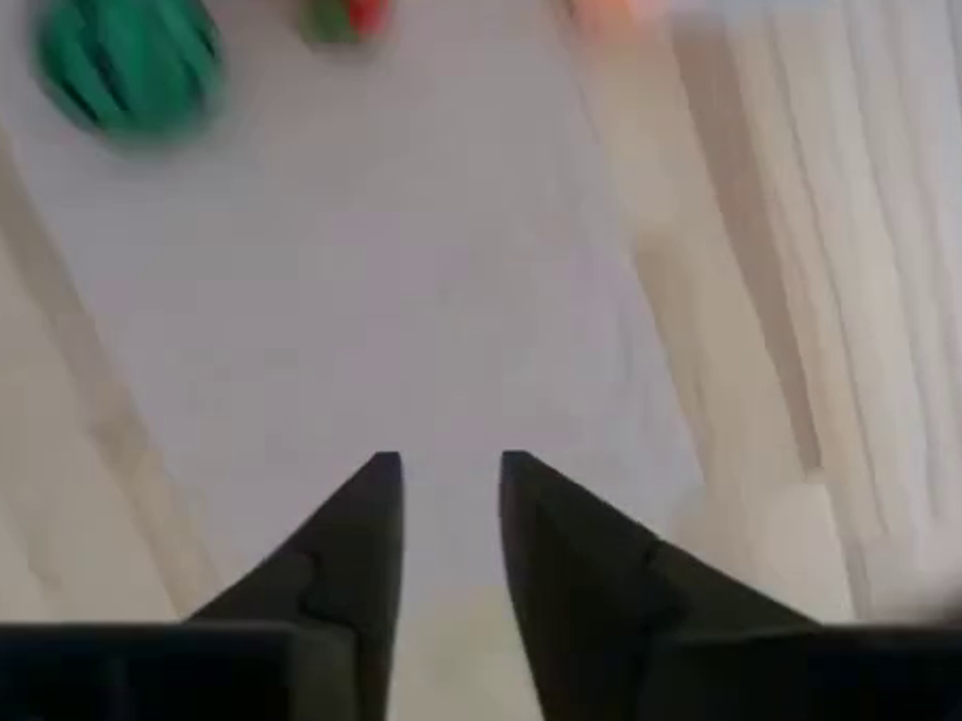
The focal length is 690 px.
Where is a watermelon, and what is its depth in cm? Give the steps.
Pixel: (130, 54)
Endpoints: (34, 61), (221, 61)
Apparent size = 221 − 34 = 187 px
Real size ≈ 5.8 cm
Depth = focal length × real size / apparent size = 690 × 5.8 / 187 = 21.4 cm
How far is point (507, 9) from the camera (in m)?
0.290
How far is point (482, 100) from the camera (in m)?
0.295
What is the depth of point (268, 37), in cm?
27.4
